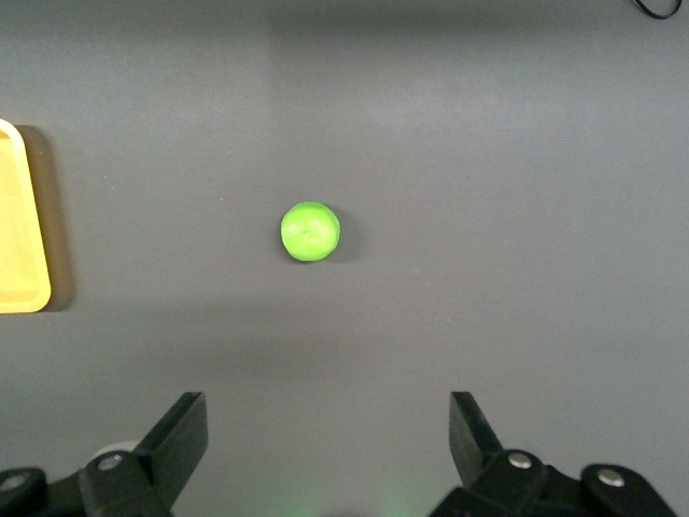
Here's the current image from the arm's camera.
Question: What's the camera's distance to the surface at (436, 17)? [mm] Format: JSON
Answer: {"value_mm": 528}

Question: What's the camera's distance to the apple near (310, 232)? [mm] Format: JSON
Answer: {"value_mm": 525}

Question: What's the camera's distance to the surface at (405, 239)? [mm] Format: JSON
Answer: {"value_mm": 588}

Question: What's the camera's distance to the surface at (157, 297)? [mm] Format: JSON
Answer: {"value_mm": 612}

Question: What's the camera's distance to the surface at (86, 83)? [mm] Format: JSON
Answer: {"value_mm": 554}

